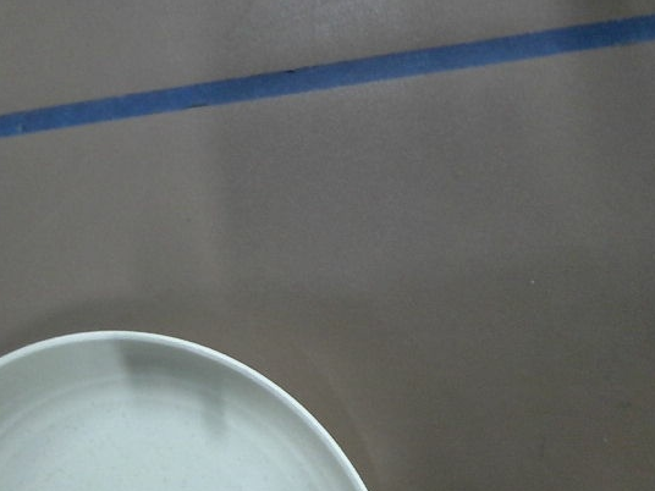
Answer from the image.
Input: How far is the cream plate at (139,456) from me, looking through this camera, in m? Number only.
Output: 0.218
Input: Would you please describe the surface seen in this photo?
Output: It is a flat, plain surface in a brownish-grey colour.
Input: Find the depth of point (125,40). In m, please. Number only.
Output: 0.235
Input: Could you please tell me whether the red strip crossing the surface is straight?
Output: It's straight, but blue, not red.
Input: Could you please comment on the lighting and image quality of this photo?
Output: The photo is rather dim and slightly grainy, with soft shadows.
Input: the depth at point (111,156), in m? Number only.
Output: 0.231
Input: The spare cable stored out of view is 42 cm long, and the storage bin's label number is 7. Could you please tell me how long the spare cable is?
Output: The spare cable is 42 cm long.
